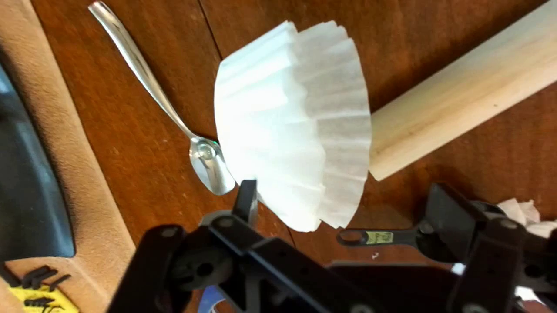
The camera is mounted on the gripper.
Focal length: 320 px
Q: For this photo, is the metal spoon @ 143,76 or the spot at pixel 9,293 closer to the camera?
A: For the metal spoon @ 143,76 versus the spot at pixel 9,293, closer to the camera is the metal spoon @ 143,76.
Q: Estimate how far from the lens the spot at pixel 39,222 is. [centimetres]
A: From the viewpoint of this photo, the spot at pixel 39,222 is 34.8 cm away.
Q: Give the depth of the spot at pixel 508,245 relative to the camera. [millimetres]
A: The z-distance from the camera to the spot at pixel 508,245 is 96 mm.
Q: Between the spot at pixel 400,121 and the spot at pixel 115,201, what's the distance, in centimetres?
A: In the real scene, the spot at pixel 400,121 and the spot at pixel 115,201 are separated by 31.3 cm, point to point.
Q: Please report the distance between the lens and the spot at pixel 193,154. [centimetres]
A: The depth of the spot at pixel 193,154 is 32.9 cm.
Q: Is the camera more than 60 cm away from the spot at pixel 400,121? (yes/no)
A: no
